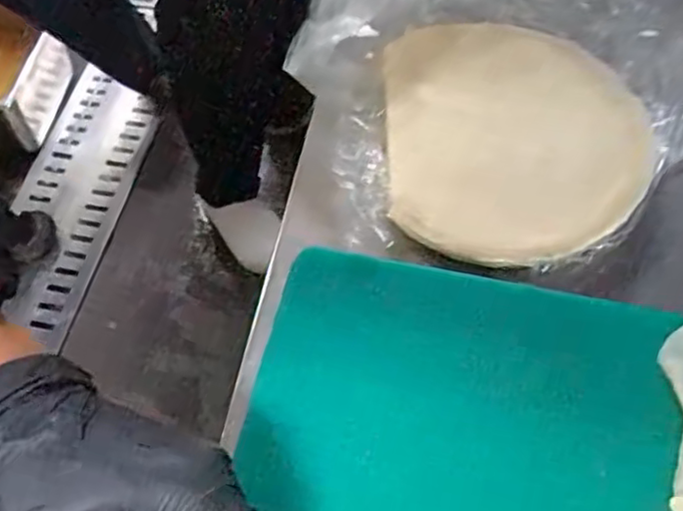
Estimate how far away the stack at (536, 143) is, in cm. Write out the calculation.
Edges: (387, 143), (656, 143)
Real size: about 16.4 cm
Size in pixels = 656 - 387 = 269 px
Focal length: about 660 px
Depth = focal length * real size / size in pixels = 660 * 16.4 / 269 = 40.2 cm
